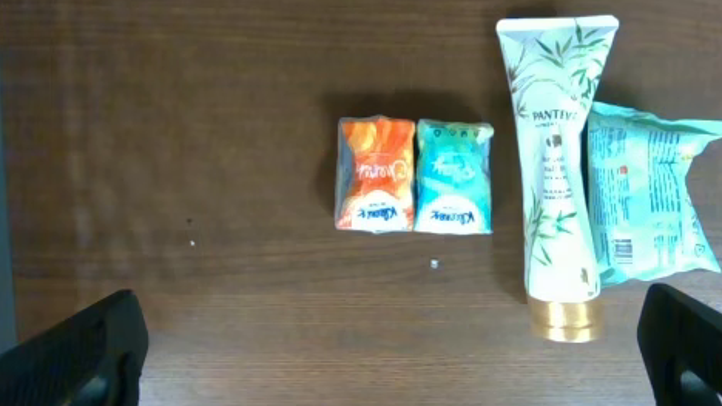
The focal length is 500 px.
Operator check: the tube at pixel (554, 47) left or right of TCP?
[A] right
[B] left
[A]
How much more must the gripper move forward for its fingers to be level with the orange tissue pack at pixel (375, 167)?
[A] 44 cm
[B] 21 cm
[B]
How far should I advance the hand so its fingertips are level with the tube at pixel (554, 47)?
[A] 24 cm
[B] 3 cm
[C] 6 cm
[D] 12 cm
[A]
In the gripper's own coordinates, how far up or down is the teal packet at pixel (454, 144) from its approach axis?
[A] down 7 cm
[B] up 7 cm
[A]
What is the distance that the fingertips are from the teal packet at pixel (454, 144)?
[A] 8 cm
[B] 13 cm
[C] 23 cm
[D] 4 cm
[C]
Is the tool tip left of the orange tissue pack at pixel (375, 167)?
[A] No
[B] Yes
[A]
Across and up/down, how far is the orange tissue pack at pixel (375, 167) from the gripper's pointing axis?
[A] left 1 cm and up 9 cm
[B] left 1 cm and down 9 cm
[B]
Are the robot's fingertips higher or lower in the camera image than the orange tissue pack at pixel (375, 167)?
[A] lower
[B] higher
[A]
